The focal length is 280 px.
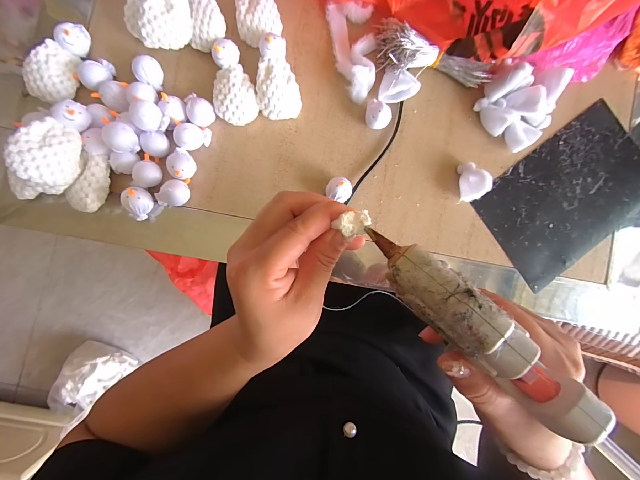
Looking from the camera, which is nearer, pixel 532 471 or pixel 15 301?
pixel 532 471

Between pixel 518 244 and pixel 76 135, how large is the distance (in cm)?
44.4

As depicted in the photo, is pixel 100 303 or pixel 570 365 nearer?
pixel 570 365

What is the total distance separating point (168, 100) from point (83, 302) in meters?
0.989

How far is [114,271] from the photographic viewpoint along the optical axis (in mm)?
929

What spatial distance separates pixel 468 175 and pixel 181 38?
311 millimetres

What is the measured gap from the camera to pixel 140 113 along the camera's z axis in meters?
0.246

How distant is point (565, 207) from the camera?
31.3cm

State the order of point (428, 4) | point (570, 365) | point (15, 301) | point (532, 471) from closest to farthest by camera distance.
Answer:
point (570, 365)
point (532, 471)
point (428, 4)
point (15, 301)

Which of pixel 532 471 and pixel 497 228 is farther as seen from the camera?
pixel 497 228

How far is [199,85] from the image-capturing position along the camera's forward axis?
293 millimetres

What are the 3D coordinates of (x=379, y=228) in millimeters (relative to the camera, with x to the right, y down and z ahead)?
(64, -12, 301)

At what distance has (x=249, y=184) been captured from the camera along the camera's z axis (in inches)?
11.52

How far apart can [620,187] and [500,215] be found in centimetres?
14.5

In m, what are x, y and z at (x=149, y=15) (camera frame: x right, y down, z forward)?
(-0.149, -0.197, 0.246)

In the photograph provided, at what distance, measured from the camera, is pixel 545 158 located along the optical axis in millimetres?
313

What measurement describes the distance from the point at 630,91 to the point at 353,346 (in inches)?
17.38

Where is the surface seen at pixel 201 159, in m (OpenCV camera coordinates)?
(-0.122, -0.082, 0.287)

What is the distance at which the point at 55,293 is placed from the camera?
0.932 m

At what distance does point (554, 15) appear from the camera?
0.233 metres

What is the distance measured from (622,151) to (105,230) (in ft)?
1.863

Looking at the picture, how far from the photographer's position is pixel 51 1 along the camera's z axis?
281mm

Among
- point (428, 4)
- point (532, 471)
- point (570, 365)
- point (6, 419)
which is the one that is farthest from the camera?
point (6, 419)
